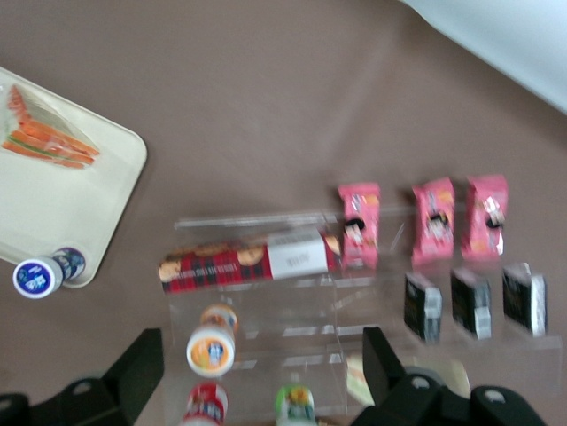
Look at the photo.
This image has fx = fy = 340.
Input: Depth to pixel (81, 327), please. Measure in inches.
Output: 21.9 in
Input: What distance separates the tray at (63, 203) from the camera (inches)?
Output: 20.9 in
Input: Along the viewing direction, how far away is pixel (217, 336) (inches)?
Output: 15.5 in
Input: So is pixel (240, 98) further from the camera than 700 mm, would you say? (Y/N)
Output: N
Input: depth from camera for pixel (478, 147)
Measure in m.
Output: 0.555 m
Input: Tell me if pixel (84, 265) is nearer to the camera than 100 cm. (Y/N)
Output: Y
